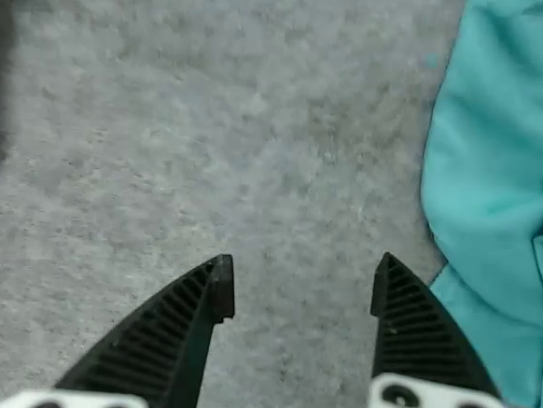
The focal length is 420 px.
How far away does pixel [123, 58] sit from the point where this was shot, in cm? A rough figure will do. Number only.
18

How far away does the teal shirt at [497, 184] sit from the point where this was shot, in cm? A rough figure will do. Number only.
21

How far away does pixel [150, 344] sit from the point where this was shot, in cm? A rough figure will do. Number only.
9

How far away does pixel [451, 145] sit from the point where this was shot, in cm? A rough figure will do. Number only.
20

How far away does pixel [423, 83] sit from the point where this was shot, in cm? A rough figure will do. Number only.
19

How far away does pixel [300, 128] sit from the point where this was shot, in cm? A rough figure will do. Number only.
19

